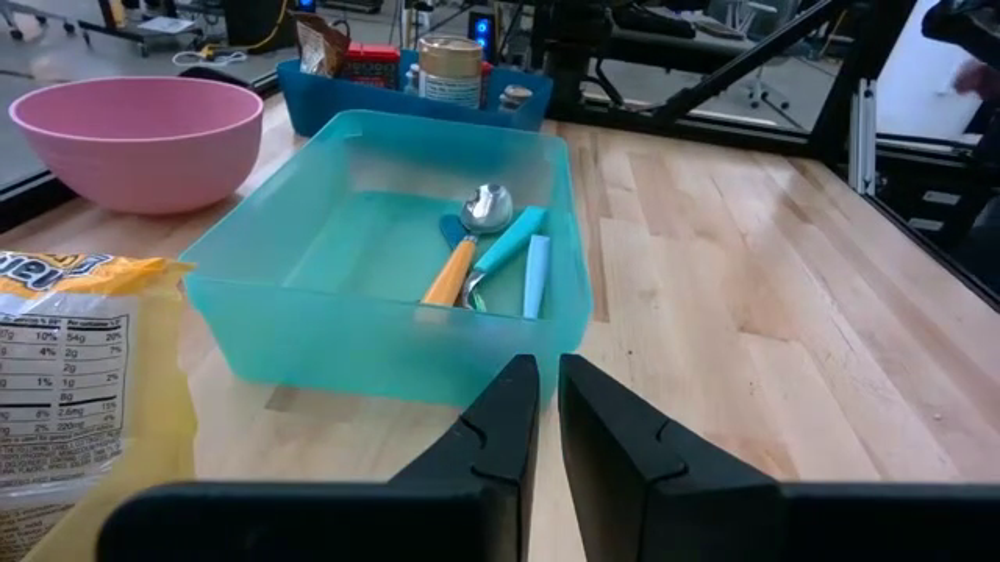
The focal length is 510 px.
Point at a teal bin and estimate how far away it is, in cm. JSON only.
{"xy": [321, 258], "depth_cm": 35.3}
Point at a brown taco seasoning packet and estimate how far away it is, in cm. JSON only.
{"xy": [324, 44], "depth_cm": 49.3}
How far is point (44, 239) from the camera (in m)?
0.332
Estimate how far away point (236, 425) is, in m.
0.233
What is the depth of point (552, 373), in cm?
23.6
